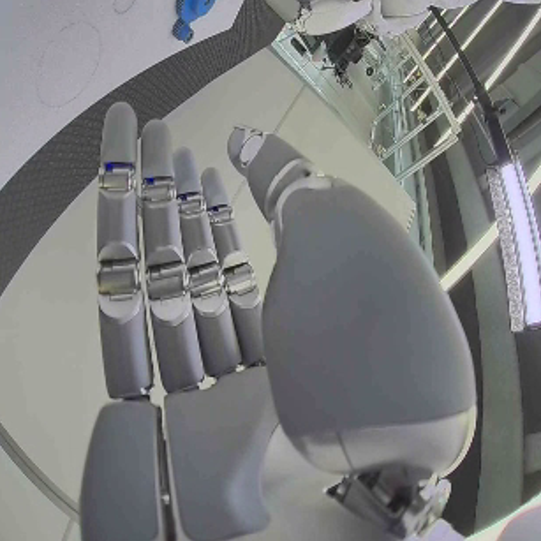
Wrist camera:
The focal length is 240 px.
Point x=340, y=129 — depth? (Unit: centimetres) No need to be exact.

101 centimetres

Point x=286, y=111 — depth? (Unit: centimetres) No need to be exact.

95 centimetres

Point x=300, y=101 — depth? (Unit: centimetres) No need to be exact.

96 centimetres

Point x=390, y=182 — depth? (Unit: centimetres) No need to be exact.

110 centimetres

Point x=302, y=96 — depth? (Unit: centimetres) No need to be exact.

95 centimetres

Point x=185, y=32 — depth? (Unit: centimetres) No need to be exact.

21 centimetres

